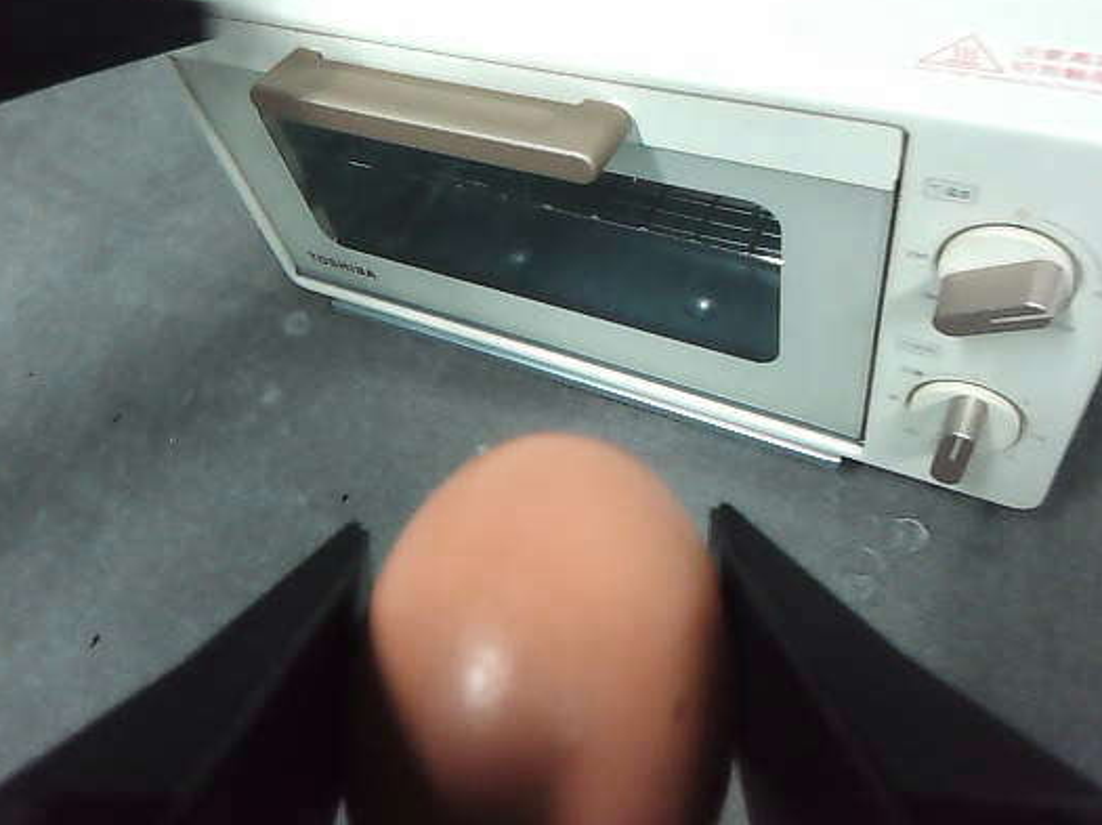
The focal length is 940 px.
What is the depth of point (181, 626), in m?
0.413
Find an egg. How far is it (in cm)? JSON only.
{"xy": [546, 668], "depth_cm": 8.6}
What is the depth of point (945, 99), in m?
0.242
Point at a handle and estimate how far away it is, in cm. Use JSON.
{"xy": [561, 141], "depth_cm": 28.0}
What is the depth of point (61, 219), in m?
0.605
